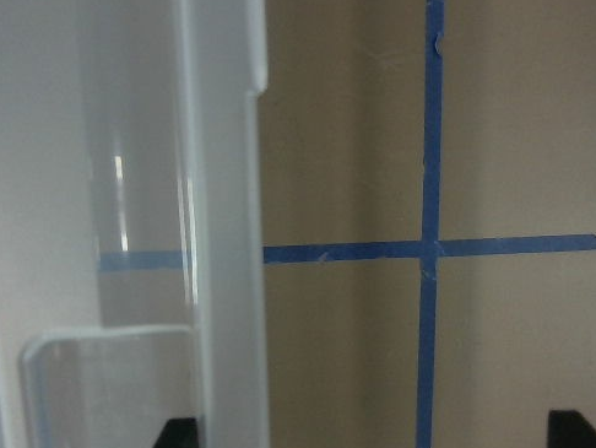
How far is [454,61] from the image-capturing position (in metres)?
0.31

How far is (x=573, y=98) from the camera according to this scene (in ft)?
1.03

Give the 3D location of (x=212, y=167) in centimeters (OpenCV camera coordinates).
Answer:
(-4.6, -3.0, 30.8)

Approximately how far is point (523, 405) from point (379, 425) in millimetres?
93

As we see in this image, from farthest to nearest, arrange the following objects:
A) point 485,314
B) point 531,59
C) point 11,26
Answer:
point 485,314
point 531,59
point 11,26

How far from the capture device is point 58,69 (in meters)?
0.29

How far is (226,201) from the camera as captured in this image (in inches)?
12.31

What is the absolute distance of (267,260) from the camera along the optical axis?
321 mm

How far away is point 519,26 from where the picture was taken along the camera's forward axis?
304mm

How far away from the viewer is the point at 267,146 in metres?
0.31

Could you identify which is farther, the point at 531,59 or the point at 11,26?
the point at 531,59

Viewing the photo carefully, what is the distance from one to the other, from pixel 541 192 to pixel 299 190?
5.59 inches

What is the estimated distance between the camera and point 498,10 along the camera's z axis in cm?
30.2

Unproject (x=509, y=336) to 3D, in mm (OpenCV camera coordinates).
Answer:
(130, 69, 341)

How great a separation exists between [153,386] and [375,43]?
222mm

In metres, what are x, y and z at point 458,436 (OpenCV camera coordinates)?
(0.101, 0.133, 0.352)

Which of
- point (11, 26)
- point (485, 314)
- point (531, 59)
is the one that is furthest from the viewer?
point (485, 314)

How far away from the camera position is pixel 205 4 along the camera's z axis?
0.957 feet

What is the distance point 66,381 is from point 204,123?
159mm

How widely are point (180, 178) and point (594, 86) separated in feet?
0.78

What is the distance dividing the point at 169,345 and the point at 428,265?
0.15 m

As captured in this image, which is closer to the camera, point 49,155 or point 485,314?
point 49,155

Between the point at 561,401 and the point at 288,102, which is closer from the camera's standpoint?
the point at 288,102
